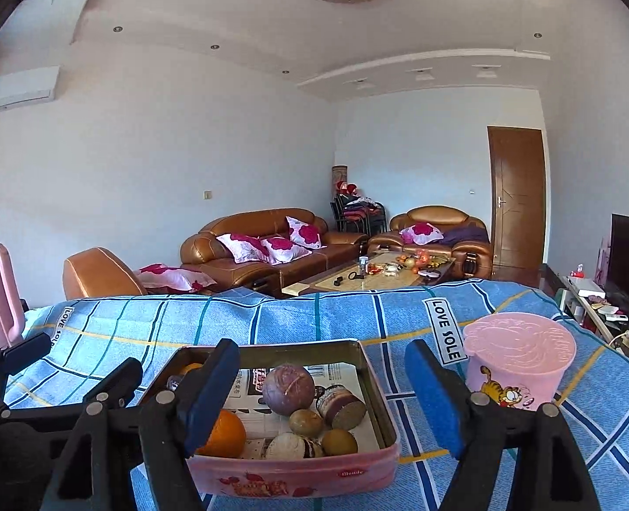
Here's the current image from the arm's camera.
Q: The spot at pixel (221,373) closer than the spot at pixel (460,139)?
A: Yes
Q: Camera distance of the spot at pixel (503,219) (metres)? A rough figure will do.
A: Approximately 3.2m
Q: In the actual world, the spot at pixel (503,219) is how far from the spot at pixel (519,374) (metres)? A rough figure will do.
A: Approximately 4.1m
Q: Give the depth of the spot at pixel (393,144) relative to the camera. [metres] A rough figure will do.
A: Approximately 3.9m
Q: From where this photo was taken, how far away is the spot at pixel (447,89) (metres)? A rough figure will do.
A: Approximately 3.2m
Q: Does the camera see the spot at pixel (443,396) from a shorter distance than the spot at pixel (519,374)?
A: Yes
